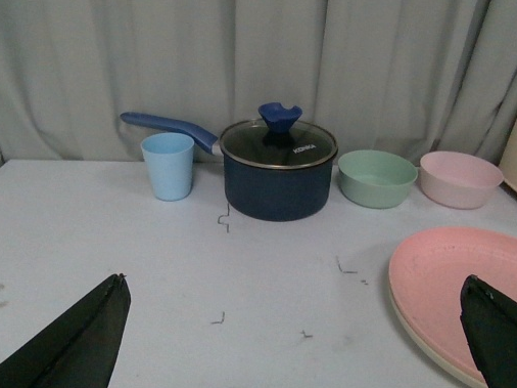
Is the pink plate located at 431,263 on the left or right of the gripper as seen in the photo?
Right
Quick one: depth of the pink plate located at 431,263? Answer in cm.
~47.6cm
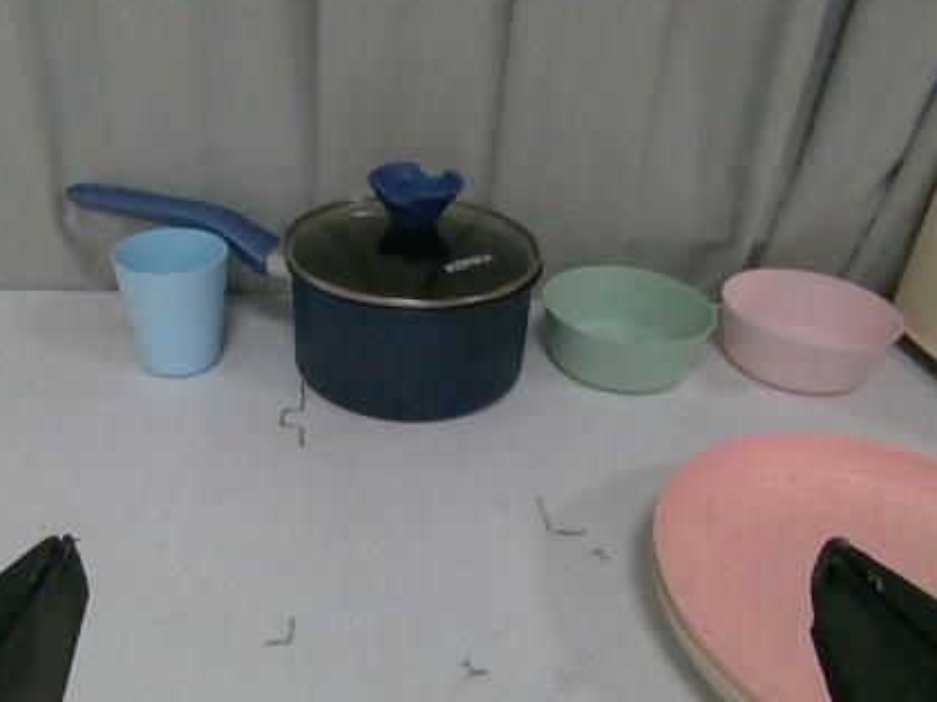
Is the pink plate located at 748,513 on the left or right of the gripper as seen in the photo?
Right
Quick one: depth of the pink plate located at 748,513? Answer in cm.
~47.5cm
